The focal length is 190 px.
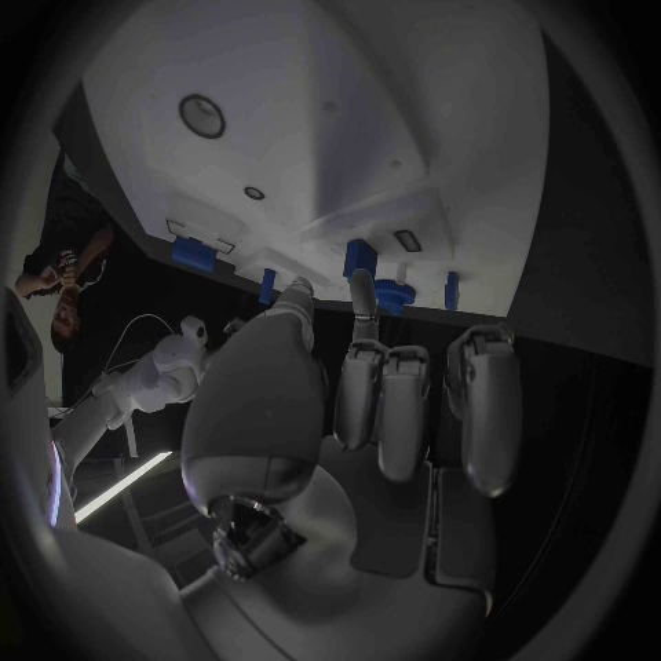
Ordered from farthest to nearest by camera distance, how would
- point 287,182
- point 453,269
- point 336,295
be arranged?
point 336,295
point 453,269
point 287,182

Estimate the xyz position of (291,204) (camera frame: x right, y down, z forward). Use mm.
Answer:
(-25, -63, 103)

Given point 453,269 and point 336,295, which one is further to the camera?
point 336,295

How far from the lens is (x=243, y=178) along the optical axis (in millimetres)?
84

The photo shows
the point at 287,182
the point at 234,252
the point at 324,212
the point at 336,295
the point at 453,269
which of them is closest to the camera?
the point at 287,182

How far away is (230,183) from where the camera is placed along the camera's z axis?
89mm

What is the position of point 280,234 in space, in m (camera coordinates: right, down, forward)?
(-0.050, -0.075, 0.167)

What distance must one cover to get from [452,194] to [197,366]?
39.5 centimetres

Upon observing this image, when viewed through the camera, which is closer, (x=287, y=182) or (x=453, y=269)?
(x=287, y=182)

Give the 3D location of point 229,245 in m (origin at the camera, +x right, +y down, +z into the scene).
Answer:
(-0.096, -0.065, 0.152)

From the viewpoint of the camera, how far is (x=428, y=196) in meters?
0.076

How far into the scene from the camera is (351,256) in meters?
0.129

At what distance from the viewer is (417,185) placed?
0.075 m

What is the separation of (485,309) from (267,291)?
0.282 meters

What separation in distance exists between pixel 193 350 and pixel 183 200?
25.2 cm

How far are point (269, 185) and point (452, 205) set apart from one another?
100mm

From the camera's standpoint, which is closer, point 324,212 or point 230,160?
point 230,160

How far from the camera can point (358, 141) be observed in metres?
0.055

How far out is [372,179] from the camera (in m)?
0.072

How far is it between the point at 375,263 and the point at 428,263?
0.166 ft

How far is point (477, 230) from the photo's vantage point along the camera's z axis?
85 millimetres

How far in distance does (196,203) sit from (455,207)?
19.0 cm

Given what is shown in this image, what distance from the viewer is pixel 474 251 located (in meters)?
0.103
